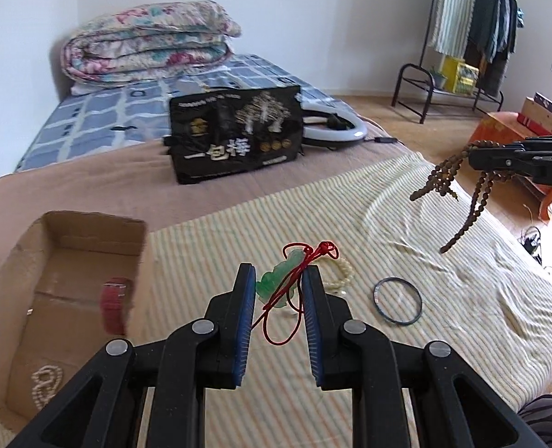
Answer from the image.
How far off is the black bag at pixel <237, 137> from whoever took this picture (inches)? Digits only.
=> 17.9
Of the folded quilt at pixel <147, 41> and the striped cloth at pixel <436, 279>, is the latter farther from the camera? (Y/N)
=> N
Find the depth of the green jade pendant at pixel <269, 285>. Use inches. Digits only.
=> 4.8
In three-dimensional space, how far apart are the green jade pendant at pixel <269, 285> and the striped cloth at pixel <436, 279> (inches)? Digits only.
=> 12.8
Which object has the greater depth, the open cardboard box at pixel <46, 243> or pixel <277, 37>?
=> pixel <277, 37>
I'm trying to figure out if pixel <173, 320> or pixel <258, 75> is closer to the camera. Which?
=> pixel <173, 320>
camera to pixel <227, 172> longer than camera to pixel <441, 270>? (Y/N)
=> Y
